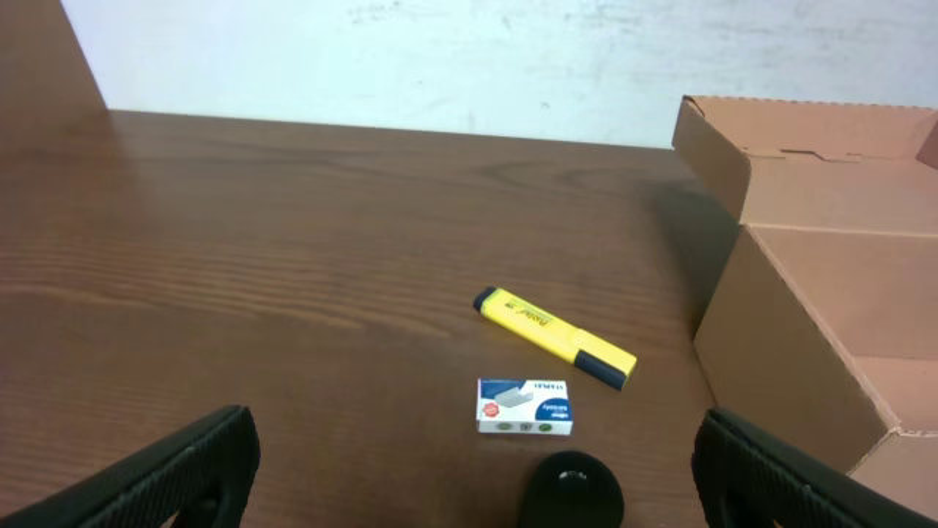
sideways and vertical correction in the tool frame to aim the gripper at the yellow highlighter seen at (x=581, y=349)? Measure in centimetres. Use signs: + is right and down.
+7.0, +11.1
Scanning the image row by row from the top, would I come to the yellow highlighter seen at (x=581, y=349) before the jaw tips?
yes
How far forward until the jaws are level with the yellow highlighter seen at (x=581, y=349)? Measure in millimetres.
180
